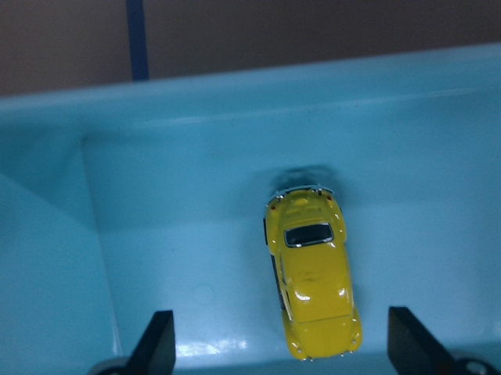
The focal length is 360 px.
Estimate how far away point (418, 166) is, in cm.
22.1
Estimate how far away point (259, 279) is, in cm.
23.2
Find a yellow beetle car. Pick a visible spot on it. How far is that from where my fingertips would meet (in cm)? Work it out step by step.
Where the fingertips would meet: at (279, 320), depth ≈ 16.0 cm
Yellow beetle car: at (311, 272), depth ≈ 19.9 cm
Forward = object depth - fingertip depth = 19.9 - 16.0 = 3.9 cm
Right of the fingertips ≈ 2.0 cm
Down from the fingertips ≈ -1.2 cm
Distance = sqrt(forward^2 + right^2 + down^2) = sqrt(3.9^2 + 2.0^2 + (-1.2)^2) = 4.5 cm
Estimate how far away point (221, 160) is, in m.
0.222
